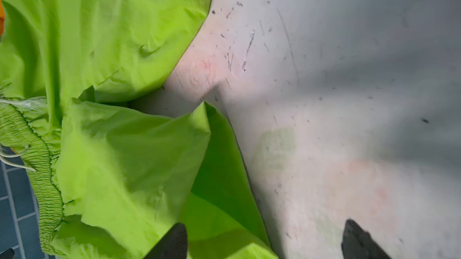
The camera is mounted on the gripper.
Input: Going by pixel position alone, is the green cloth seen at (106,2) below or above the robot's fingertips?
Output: above
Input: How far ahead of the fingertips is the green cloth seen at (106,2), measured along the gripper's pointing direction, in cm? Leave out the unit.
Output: 23.1
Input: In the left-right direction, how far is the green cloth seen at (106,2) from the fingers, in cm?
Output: left 19.0
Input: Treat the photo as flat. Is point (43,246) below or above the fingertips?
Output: below
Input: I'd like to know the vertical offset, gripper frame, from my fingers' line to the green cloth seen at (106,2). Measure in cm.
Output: up 8.3
